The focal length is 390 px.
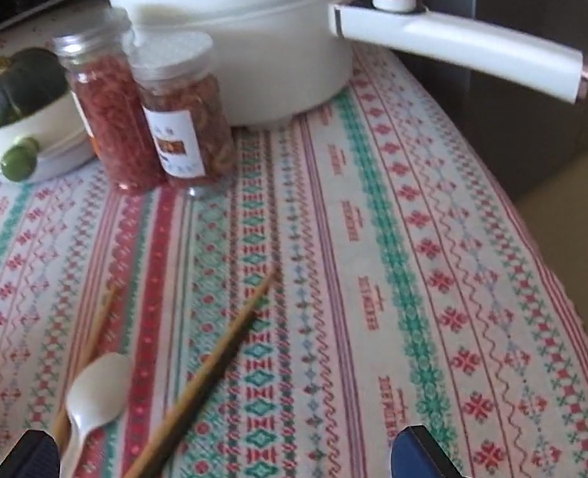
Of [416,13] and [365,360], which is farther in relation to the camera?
[416,13]

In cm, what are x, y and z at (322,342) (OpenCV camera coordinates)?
(1.7, 5.8, 25.9)

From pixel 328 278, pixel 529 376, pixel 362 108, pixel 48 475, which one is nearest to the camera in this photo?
pixel 48 475

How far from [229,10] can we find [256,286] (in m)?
0.206

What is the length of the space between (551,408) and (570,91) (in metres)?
0.223

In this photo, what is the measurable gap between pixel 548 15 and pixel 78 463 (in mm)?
701

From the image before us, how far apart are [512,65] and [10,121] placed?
41.8cm

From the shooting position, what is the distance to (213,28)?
1.068 ft

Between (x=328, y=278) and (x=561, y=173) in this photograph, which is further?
(x=561, y=173)

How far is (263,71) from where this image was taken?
1.194ft

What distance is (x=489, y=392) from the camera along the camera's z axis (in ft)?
0.745

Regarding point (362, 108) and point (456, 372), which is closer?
point (456, 372)

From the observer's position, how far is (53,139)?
35.6 cm

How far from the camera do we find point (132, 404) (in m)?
0.237

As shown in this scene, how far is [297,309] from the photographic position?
27.8cm

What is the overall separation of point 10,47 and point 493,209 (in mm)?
580

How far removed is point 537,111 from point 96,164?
2.033 feet

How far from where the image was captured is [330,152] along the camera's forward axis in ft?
1.263

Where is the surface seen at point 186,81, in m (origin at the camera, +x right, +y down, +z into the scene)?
(-0.068, -0.105, 0.289)

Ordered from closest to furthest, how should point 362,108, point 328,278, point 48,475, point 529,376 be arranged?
point 48,475, point 529,376, point 328,278, point 362,108

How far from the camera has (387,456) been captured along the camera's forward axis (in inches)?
8.20

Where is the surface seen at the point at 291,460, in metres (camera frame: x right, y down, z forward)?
(0.001, 0.108, 0.211)

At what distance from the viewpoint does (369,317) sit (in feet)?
0.884
